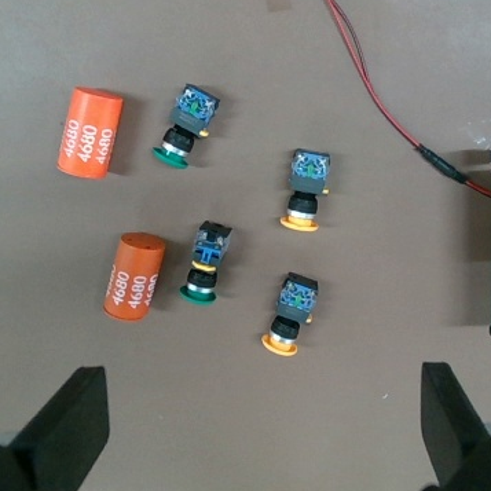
If y increases upward from the bottom of the image, is the y of the green buttons at (186, 124) minus the y of the yellow buttons at (289, 315) negative or positive?
=> positive
The arm must reach the yellow buttons at (289, 315), starting from the green buttons at (186, 124); which direction across the image is that, left or right?
=> right
After a 180-degree roll of the camera about its lens axis, is the yellow buttons at (289, 315) pictured to the left or right of the green buttons at (186, 124)?
=> left
